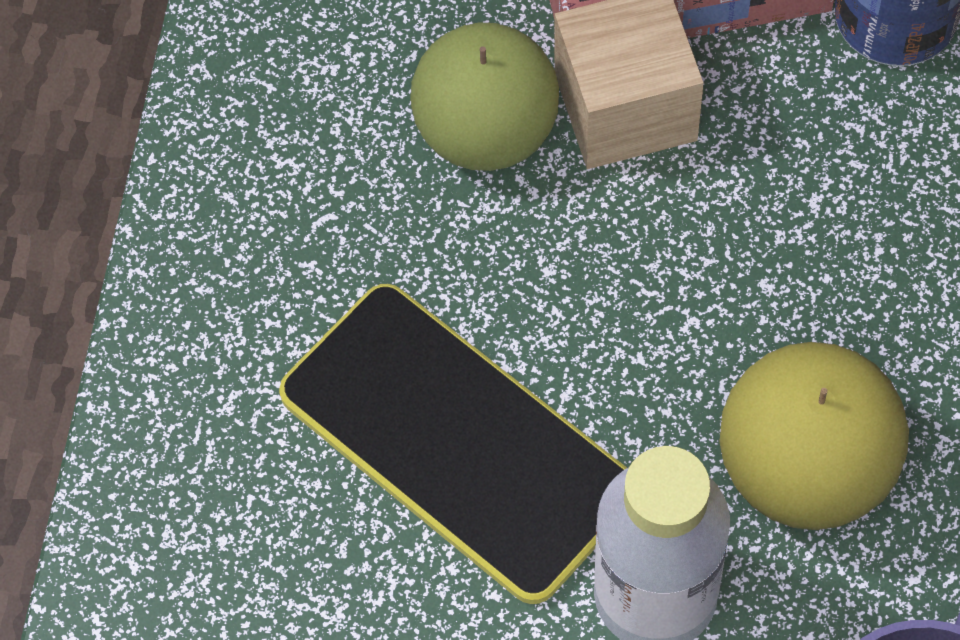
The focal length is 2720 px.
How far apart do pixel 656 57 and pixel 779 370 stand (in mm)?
152

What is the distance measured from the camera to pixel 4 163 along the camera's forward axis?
200.4cm

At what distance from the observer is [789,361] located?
103.6 centimetres

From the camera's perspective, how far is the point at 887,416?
1029 mm

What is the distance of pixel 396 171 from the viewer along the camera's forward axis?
3.753 feet

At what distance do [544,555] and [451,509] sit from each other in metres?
0.04

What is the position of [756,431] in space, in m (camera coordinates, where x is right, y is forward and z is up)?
(0.105, 1.027, -0.042)

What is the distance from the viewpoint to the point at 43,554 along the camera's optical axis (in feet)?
3.53

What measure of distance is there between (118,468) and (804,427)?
0.28 meters

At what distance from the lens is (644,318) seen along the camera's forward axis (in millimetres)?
1112

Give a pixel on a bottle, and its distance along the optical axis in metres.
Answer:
(660, 548), 0.971 metres

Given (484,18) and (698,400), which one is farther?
(484,18)

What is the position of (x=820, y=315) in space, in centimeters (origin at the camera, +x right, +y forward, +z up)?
(13.9, 111.1, 0.2)

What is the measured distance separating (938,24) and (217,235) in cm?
31.3

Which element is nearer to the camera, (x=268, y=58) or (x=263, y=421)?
(x=263, y=421)

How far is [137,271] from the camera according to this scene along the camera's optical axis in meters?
1.13

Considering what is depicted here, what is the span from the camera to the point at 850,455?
3.343ft
